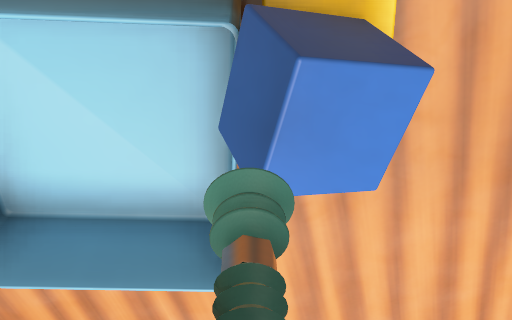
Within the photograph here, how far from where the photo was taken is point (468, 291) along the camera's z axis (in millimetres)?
460

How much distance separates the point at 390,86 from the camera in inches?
7.60

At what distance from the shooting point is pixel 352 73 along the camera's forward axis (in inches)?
7.13

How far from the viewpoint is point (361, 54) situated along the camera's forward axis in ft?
0.617

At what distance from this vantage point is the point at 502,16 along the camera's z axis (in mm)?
301

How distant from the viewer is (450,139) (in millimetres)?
356

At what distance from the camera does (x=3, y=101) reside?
32.7 centimetres

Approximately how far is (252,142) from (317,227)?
0.718 feet

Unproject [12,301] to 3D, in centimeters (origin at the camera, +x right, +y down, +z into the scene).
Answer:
(-24.5, 14.3, 45.6)

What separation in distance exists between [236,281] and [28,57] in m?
0.278

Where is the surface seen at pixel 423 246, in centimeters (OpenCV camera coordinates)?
(15.6, 8.1, 42.2)

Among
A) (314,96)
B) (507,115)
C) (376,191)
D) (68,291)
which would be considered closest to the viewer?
(314,96)

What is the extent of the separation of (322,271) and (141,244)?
17.8 cm

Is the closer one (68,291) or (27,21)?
(27,21)

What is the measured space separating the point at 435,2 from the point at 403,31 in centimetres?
2.6

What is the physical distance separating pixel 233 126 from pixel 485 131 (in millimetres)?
227

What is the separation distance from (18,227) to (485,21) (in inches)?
15.24

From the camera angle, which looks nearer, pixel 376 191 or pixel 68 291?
pixel 376 191

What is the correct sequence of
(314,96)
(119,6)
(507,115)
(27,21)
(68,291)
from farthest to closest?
(68,291) > (507,115) > (27,21) > (119,6) > (314,96)

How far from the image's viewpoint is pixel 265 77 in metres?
0.193

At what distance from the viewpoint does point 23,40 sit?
0.302 meters

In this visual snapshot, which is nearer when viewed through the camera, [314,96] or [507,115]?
[314,96]

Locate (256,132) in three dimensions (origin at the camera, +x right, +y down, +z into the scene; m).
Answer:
(0.000, -0.012, 0.202)
